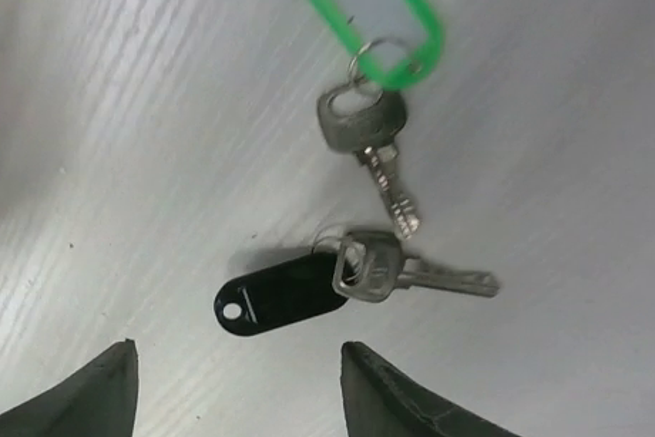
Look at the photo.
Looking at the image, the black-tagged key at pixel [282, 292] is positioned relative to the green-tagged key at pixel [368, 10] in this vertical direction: down.
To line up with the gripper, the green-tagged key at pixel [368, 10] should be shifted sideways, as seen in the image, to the left.
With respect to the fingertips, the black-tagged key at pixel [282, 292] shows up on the right side of the frame.
